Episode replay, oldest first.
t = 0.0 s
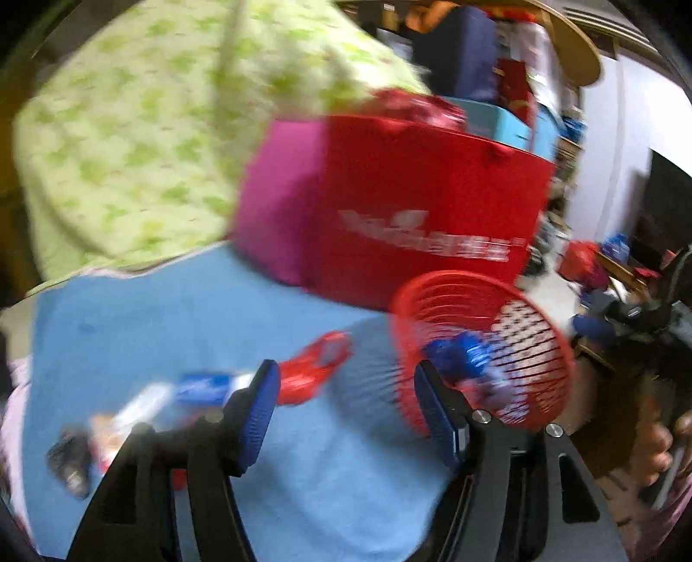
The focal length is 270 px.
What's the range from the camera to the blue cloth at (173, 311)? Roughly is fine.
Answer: It's about 18 in away.
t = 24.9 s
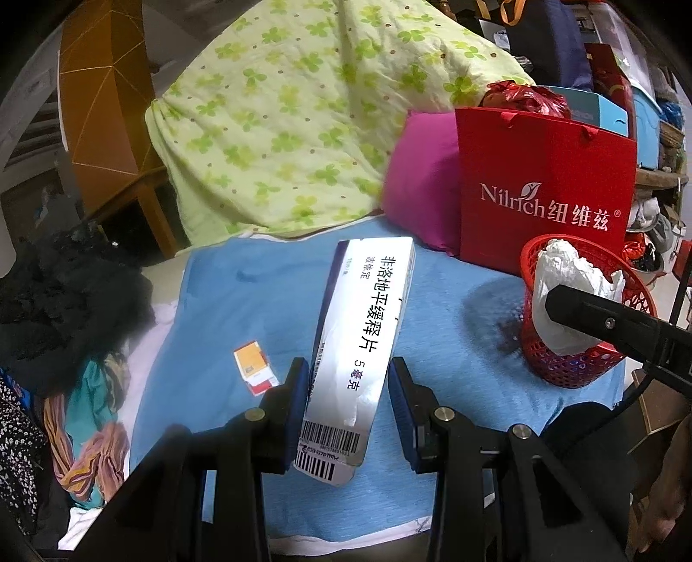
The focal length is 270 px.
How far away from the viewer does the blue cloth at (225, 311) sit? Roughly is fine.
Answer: The blue cloth at (225, 311) sits about 24 in away.
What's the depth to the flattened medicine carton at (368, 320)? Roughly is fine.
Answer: I'd say 5 in.
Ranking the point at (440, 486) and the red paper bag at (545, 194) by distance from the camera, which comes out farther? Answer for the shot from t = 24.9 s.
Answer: Looks like the red paper bag at (545, 194).
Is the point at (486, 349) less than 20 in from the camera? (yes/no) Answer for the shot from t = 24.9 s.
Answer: yes
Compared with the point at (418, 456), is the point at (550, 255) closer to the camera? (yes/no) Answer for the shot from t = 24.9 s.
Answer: no
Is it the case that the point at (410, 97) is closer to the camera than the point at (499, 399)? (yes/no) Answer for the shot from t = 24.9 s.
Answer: no
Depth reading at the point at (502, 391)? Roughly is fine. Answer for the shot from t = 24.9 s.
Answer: 12 in from the camera.
